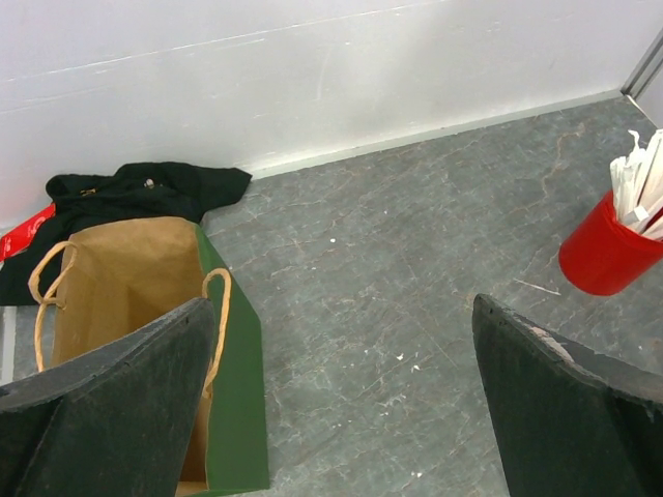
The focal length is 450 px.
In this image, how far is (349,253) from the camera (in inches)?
26.72

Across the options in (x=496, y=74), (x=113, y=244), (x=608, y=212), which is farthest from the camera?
(x=496, y=74)

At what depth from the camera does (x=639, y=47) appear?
30.70 inches

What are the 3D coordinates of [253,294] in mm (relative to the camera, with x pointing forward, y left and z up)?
(649, 112, -66)

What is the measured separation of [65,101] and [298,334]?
1.398 ft

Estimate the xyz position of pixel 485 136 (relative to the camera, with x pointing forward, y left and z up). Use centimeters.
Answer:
(79.0, -27.5, 20.1)

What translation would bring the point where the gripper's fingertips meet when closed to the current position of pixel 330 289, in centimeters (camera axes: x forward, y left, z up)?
(50.0, 0.4, -4.0)

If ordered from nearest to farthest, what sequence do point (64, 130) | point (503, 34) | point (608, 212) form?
point (608, 212), point (64, 130), point (503, 34)

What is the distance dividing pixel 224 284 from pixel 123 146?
391 millimetres

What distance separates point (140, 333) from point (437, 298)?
0.566 metres

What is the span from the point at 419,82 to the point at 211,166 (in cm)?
36.1

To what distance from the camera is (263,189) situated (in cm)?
74.0

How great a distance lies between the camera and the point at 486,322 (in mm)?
132

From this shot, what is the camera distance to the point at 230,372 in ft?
1.359

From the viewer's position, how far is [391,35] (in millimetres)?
625

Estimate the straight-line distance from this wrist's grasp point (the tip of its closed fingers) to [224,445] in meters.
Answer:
0.266

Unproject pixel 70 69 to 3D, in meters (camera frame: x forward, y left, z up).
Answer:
(0.547, 0.314, 0.215)

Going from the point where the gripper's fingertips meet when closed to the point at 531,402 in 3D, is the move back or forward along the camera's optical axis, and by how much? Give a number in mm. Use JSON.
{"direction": "back", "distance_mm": 50}

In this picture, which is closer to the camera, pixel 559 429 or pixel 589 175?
pixel 559 429

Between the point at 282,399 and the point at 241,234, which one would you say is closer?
the point at 282,399

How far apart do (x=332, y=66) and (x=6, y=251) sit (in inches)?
22.41

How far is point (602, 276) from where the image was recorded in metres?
0.597

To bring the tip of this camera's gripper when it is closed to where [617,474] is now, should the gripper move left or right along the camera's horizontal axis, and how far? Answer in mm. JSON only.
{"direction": "right", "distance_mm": 41}

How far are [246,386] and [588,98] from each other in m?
0.806

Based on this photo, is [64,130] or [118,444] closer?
[118,444]

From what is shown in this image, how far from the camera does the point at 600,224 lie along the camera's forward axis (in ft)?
1.830

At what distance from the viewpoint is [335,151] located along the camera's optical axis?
0.778 metres
